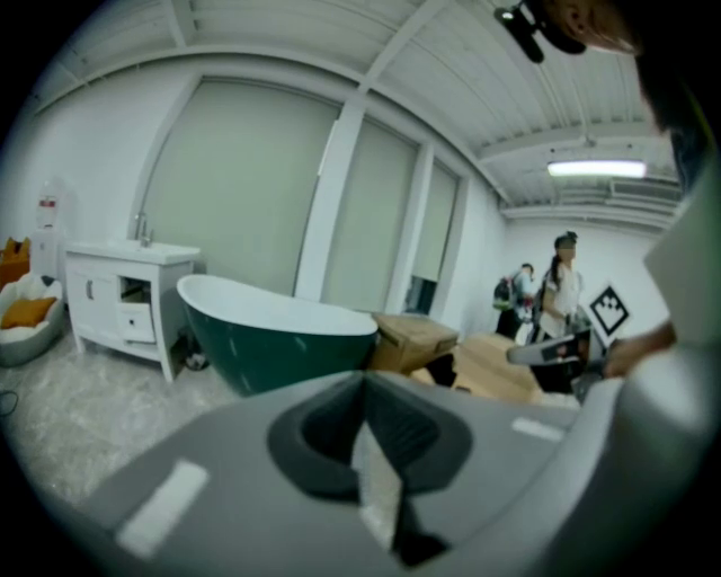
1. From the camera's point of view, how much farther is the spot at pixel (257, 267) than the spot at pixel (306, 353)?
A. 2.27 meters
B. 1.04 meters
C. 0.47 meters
C. 0.47 meters
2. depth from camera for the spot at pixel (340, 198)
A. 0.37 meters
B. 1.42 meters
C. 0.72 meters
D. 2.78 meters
B. 1.42 meters
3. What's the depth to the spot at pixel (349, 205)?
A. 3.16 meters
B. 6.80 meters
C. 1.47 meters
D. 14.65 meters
C. 1.47 meters
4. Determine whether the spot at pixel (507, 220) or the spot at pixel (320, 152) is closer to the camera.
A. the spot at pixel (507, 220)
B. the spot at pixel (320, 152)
B. the spot at pixel (320, 152)
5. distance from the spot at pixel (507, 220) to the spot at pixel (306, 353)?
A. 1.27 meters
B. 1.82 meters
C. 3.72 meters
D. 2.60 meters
C. 3.72 meters
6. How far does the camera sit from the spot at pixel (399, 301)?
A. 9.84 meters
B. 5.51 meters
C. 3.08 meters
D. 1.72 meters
D. 1.72 meters
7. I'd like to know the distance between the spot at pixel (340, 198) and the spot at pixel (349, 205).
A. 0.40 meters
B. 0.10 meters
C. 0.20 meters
B. 0.10 meters
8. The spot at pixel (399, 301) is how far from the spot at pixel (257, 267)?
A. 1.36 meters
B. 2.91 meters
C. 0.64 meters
A. 1.36 meters
